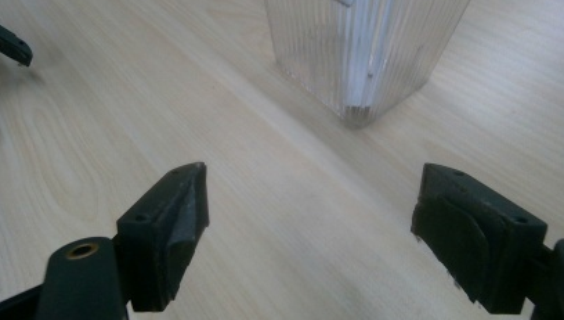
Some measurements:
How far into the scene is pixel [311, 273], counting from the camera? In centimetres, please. 16.3
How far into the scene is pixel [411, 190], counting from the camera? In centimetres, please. 18.4
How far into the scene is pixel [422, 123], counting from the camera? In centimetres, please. 20.9
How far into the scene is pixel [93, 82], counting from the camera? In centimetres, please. 25.6
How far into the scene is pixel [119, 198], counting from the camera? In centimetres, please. 19.5
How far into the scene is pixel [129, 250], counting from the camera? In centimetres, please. 6.6
